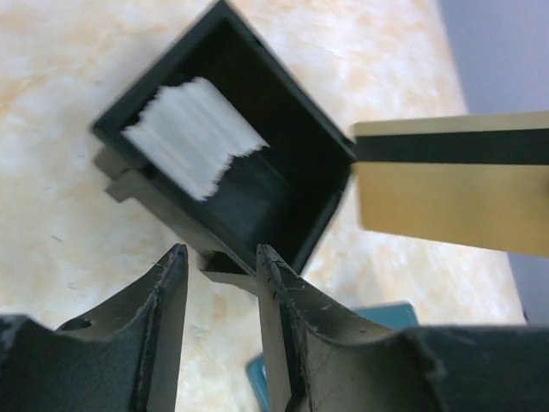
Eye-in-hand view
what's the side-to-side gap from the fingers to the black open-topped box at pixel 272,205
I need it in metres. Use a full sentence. The left-right offset of the black open-topped box at pixel 272,205 with respect to the end effector is 0.043m right.
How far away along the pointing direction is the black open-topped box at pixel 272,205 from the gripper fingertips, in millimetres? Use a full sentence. The black open-topped box at pixel 272,205 lies ahead of the gripper tips, along the gripper axis, by 121mm.
